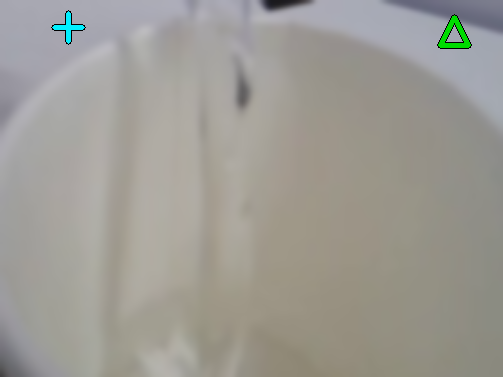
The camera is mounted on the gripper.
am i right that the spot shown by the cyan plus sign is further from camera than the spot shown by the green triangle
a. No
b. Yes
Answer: a.
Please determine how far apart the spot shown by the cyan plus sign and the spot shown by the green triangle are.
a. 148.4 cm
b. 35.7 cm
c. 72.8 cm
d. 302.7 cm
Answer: b.
